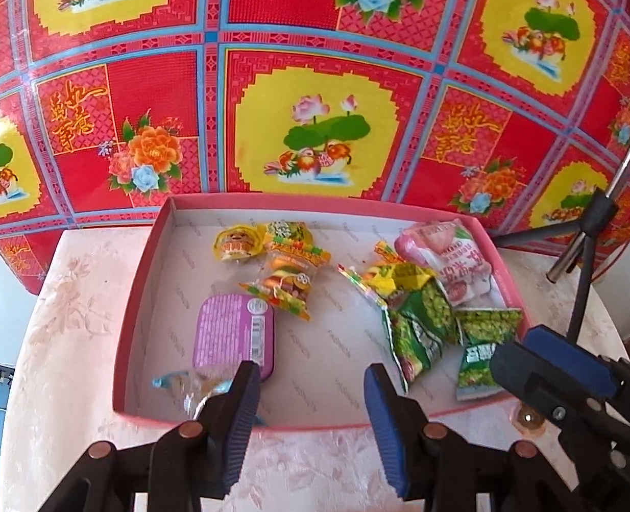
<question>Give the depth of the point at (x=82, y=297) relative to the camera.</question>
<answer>approximately 0.187m</answer>
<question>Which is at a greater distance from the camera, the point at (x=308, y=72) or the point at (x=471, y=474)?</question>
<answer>the point at (x=308, y=72)</answer>
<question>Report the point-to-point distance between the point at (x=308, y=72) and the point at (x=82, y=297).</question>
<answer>approximately 0.224m</answer>
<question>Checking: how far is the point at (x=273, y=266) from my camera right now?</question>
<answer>approximately 0.205m</answer>
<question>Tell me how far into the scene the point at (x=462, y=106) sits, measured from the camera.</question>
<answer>approximately 0.195m</answer>
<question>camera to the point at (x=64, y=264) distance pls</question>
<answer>approximately 0.202m</answer>
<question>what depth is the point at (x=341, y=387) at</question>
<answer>approximately 0.179m</answer>
